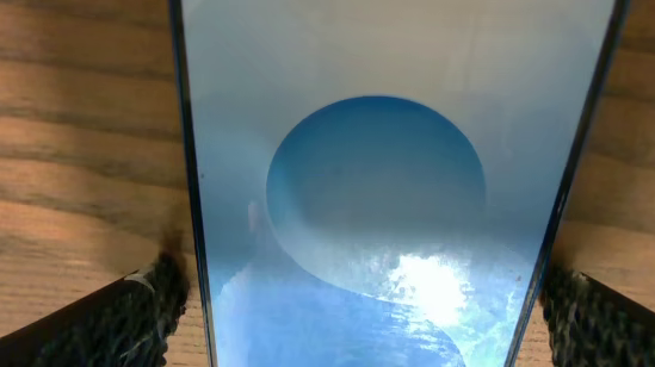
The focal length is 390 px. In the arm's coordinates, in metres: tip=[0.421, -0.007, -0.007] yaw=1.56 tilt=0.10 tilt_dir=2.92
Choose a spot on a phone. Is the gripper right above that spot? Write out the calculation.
Phone: at (393, 61)
Spot straight below the gripper: (361, 289)
Offset right in the image ≈ 0.005 m
Offset up in the image ≈ 0.056 m
Image right, in the arm's axes = (cos(yaw), sin(yaw)) = (cos(1.56), sin(1.56)) = (0.011, 1.000)
Image up, in the arm's axes = (-sin(yaw), cos(yaw)) = (-1.000, 0.011)
Move = offset right * image right + offset up * image up = 0.005 * (0.011, 1.000) + 0.056 * (-1.000, 0.011) = (-0.056, 0.006) m
Goal = tip + move = (0.421, -0.007) + (-0.056, 0.006) = (0.365, -0.001) m
Distance to move = sqrt((-0.056)^2 + 0.006^2) = 0.056 m
Lined up (within 0.02 m)? 0.056 >= 0.02, so no
